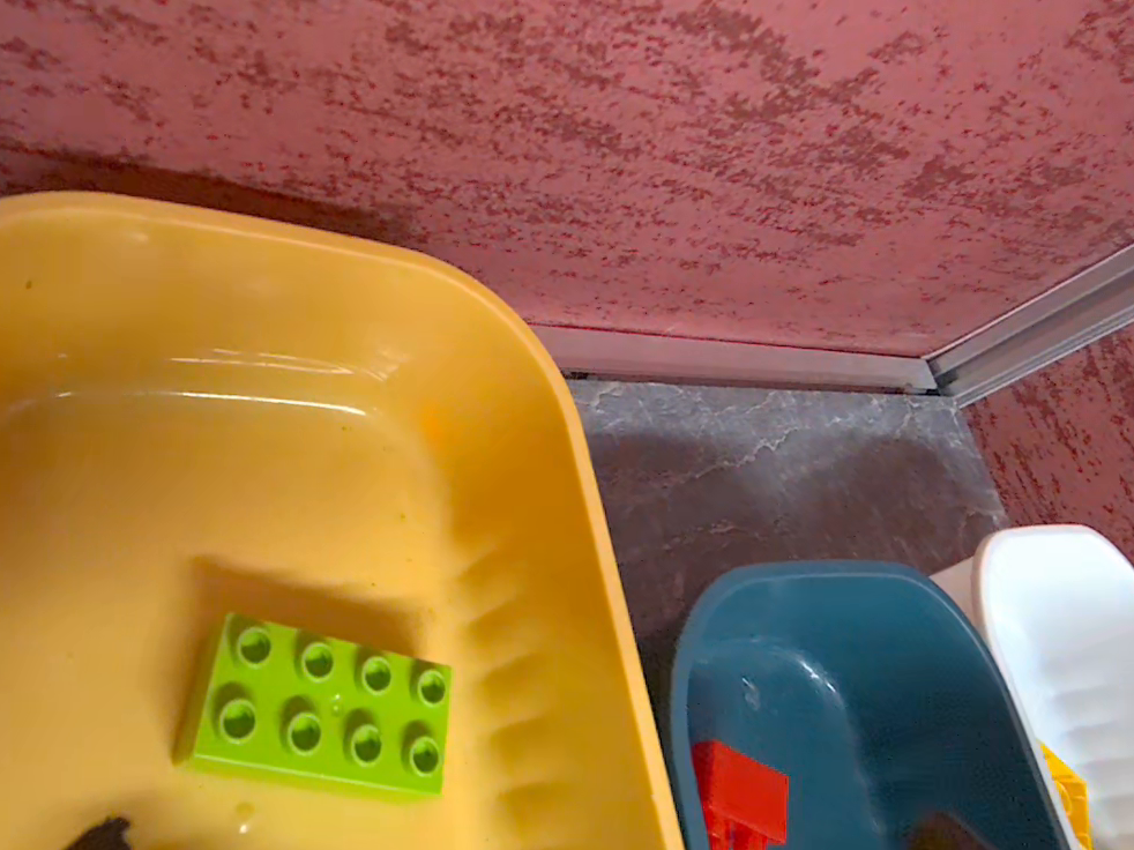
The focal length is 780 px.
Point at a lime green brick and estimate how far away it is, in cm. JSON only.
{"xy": [323, 714], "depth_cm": 19.2}
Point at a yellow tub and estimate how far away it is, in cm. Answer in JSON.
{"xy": [139, 419], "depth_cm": 21.3}
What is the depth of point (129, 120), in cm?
19.2
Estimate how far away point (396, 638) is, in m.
0.23
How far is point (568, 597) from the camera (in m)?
0.21
